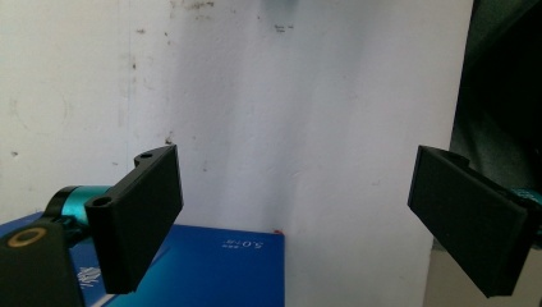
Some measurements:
Query: At what distance from the camera does the surface at [209, 14] appear?
Result: 9.7 inches
Query: Is the surface at [370, 67] out past 21 inches from the camera? Write 1 for yes and 0 for no.
Result: 0
Query: What's the z-distance of the surface at [207, 293] from the camera?
Result: 6.6 inches
